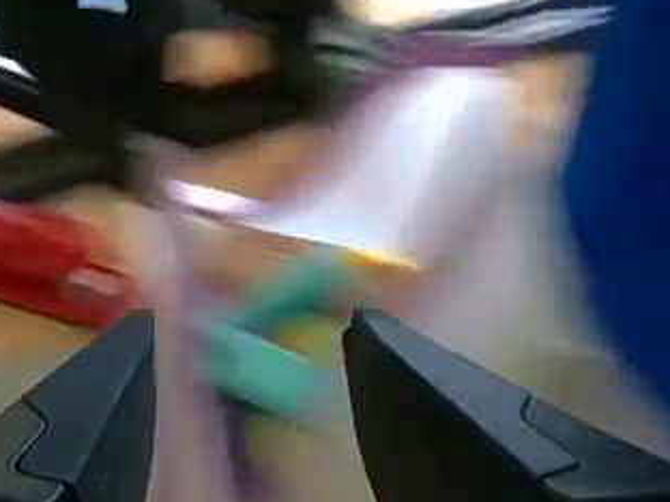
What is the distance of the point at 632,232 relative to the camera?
0.341m

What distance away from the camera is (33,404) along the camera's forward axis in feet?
0.221

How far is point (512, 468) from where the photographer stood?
66mm

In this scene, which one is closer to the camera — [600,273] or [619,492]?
[619,492]

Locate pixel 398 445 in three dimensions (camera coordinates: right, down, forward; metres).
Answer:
(0.007, 0.024, 0.089)

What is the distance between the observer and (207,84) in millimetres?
541

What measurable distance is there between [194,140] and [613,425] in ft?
1.079

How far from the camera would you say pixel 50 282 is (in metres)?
0.384

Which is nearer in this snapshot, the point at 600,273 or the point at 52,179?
the point at 600,273

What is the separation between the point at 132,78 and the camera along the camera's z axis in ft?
0.705

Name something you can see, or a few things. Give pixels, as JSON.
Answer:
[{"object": "teal block", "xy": [263, 370]}]

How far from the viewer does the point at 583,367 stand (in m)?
0.308

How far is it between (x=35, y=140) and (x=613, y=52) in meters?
0.406

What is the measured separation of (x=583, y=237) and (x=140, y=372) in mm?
285

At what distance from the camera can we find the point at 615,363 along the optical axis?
0.318m

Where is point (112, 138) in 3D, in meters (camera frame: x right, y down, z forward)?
(-0.074, -0.038, 0.221)

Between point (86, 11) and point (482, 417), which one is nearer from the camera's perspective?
point (482, 417)

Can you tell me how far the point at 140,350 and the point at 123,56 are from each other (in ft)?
0.503
